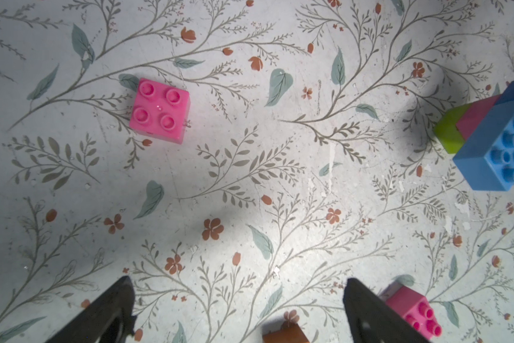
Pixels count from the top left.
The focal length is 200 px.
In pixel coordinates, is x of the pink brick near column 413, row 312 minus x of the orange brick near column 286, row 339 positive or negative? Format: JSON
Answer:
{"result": "positive"}
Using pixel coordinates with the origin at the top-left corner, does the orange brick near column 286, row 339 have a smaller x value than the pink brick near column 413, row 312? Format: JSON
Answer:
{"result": "yes"}
